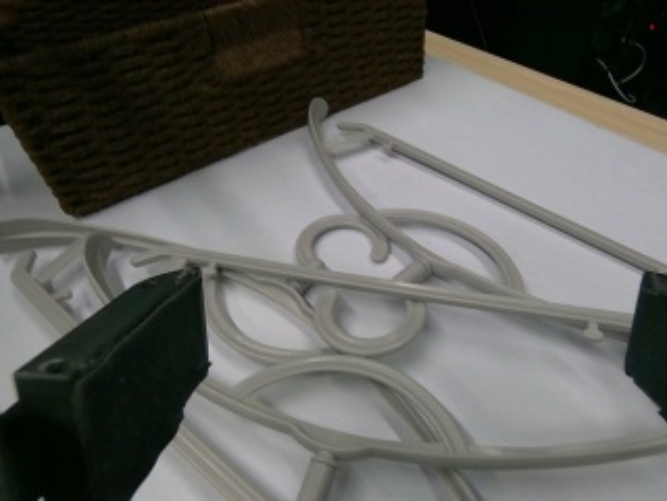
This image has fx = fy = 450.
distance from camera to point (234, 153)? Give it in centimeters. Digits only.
42.4
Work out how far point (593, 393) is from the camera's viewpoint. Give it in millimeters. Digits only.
232
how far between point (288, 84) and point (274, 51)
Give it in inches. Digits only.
1.3
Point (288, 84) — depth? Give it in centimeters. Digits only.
41.6
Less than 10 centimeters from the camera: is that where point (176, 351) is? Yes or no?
Yes
